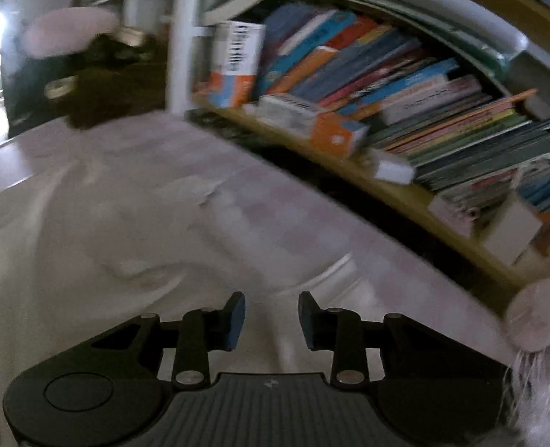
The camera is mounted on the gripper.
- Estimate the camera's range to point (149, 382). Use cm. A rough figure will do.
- Approx. 5 centimetres.
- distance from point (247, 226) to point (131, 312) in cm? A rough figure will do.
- Approx. 14 centimetres.
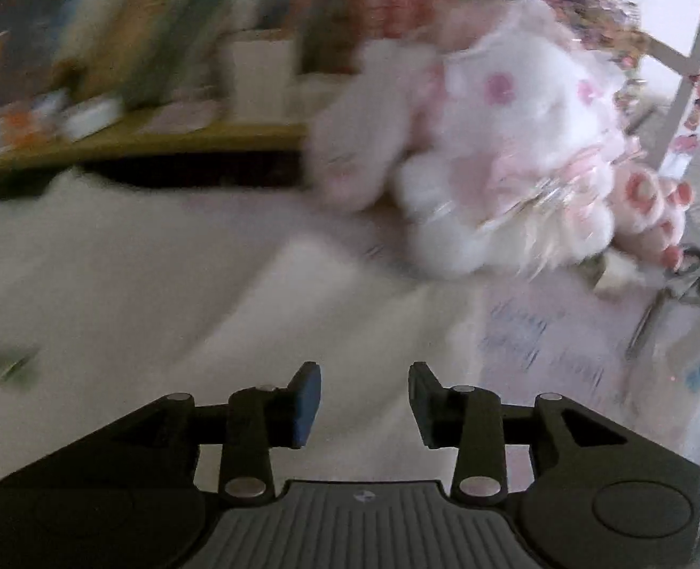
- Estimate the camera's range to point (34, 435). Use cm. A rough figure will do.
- Approx. 16 centimetres.
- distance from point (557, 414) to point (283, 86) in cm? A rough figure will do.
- Approx. 29 centimetres.
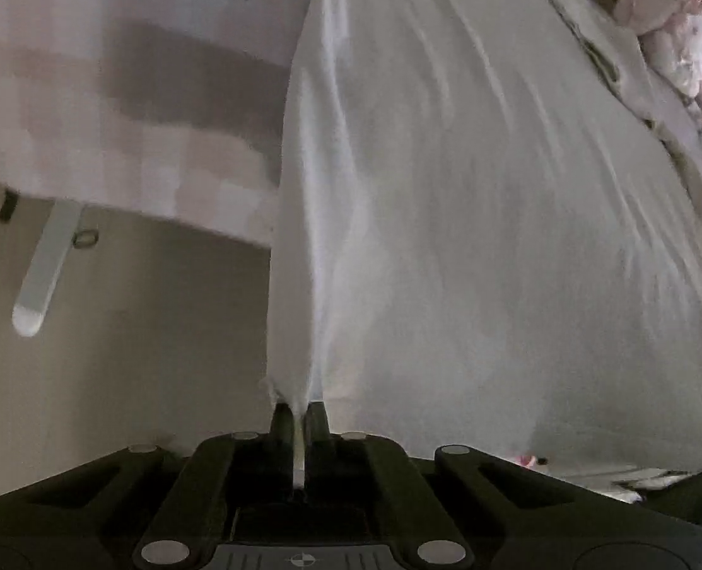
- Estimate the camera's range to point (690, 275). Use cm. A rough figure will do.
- Approx. 36 centimetres.
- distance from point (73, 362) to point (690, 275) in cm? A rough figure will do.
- Approx. 91 centimetres.
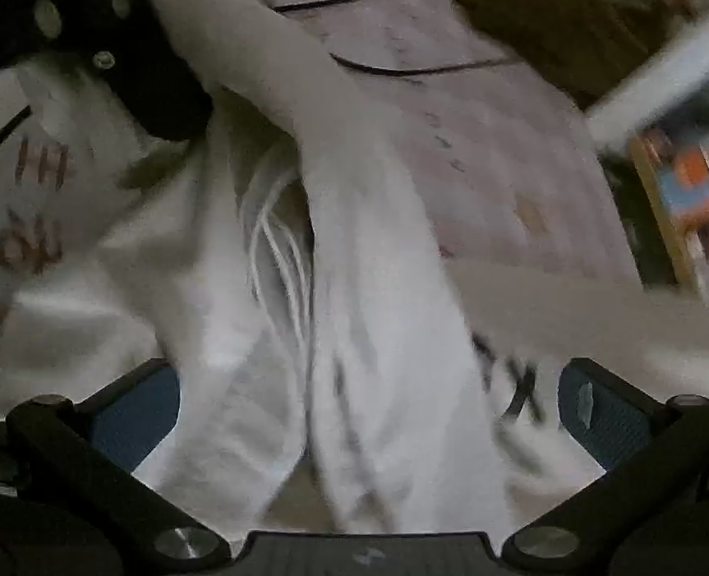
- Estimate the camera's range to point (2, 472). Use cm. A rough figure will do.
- Approx. 7 centimetres.
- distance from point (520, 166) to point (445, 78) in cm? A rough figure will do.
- Approx. 9 centimetres.
